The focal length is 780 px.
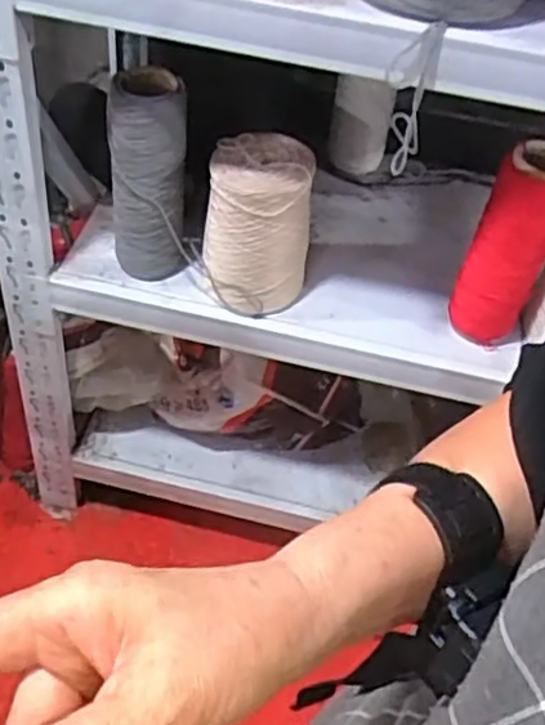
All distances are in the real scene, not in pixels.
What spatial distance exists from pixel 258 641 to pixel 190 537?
1302 mm

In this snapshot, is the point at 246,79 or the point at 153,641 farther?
the point at 246,79

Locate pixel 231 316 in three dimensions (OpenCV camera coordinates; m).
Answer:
(-0.057, -0.065, 1.070)

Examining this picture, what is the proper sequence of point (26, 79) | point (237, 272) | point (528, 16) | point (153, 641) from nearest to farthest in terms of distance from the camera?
point (153, 641) < point (528, 16) < point (26, 79) < point (237, 272)

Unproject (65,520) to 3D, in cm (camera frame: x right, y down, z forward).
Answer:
(-39.9, 30.2, 151.3)

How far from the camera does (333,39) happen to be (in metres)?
0.750

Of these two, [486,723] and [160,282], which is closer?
[486,723]

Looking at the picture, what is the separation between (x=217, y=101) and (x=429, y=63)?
0.445m

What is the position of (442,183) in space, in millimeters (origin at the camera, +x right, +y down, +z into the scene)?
(298, -315, 1354)

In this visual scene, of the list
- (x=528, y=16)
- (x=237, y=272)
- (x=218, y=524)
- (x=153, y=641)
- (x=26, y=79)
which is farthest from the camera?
(x=218, y=524)

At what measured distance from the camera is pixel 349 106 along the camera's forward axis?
123.5cm

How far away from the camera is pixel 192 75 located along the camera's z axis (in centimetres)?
104.7

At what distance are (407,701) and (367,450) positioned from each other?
3.379 ft

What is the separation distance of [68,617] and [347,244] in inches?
39.81

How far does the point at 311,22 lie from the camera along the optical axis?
0.745 meters

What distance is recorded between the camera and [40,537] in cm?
147.9

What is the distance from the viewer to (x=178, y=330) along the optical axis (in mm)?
1105

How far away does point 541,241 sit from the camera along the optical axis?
93.9 centimetres

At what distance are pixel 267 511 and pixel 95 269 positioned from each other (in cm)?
54.7

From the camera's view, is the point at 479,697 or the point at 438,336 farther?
the point at 438,336

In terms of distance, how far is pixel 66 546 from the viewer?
1.490 m

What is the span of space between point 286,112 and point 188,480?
667 millimetres

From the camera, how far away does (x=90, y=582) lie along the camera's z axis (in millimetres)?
264
